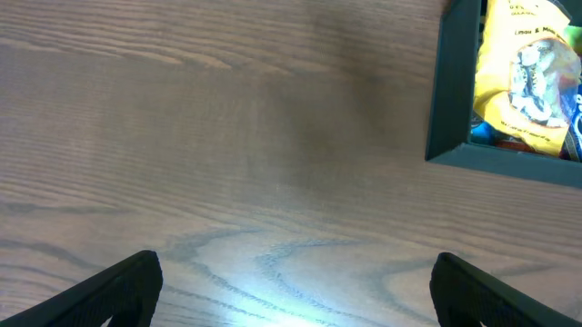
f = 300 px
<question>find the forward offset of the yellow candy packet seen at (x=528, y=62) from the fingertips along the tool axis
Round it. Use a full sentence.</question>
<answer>The fingertips would come level with the yellow candy packet seen at (x=528, y=62) after a forward move of 0.20 metres.</answer>
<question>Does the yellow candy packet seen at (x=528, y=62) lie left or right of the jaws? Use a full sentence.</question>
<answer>The yellow candy packet seen at (x=528, y=62) lies to the gripper's right.</answer>
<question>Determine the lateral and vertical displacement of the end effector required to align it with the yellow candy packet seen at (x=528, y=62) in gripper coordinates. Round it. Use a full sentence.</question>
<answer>In the end effector's frame, pointing the fingers straight at the yellow candy packet seen at (x=528, y=62) calls for a shift of 0.21 metres right and 0.04 metres up.</answer>
